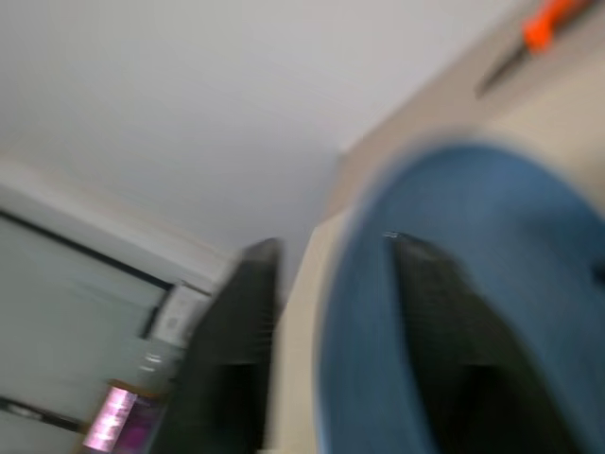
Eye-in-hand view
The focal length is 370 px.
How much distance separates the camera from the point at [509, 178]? about 162 millimetres
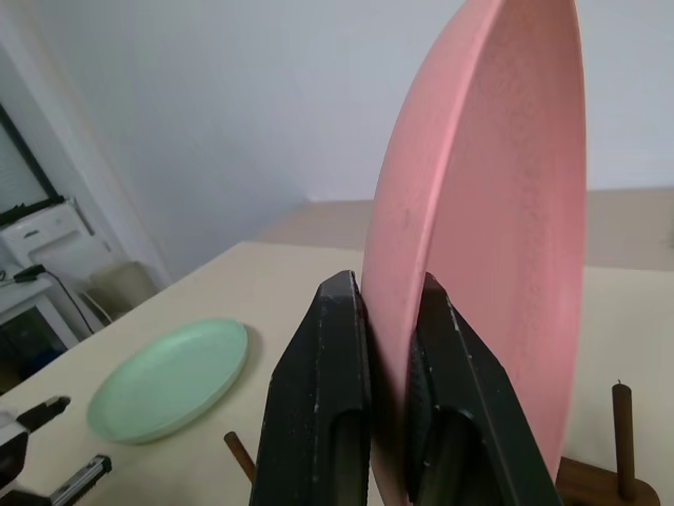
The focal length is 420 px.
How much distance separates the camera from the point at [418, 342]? about 64 millimetres
